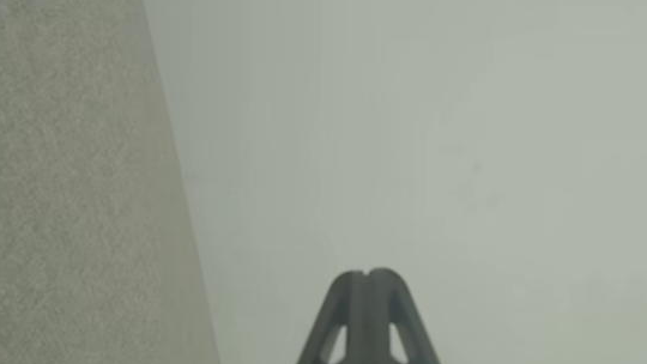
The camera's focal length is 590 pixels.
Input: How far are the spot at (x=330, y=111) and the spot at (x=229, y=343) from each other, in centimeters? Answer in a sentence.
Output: The direct distance between the spot at (x=330, y=111) and the spot at (x=229, y=343) works out to 36.9 cm.
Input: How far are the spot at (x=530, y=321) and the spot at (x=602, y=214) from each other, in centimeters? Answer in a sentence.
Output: The direct distance between the spot at (x=530, y=321) and the spot at (x=602, y=214) works out to 18.3 cm.
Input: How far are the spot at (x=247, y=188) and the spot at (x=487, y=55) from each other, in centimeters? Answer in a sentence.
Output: The direct distance between the spot at (x=247, y=188) and the spot at (x=487, y=55) works out to 30.3 cm.
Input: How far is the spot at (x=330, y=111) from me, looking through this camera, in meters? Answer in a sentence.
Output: In this image, the depth of the spot at (x=330, y=111) is roughly 0.639 m.
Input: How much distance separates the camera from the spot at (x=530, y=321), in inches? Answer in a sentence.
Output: Relative to the camera, the spot at (x=530, y=321) sits at a depth of 29.9 in.
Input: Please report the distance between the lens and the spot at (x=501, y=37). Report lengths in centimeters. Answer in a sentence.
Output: From the lens, the spot at (x=501, y=37) is about 58.5 cm away.
